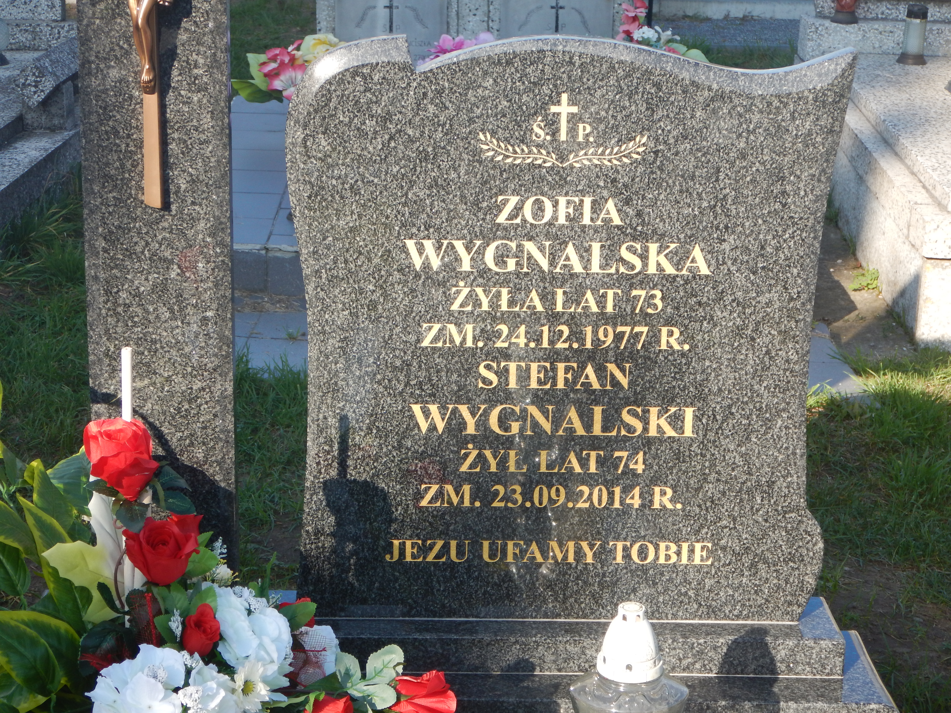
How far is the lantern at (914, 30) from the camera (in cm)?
645.0
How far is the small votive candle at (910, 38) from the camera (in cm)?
645.0
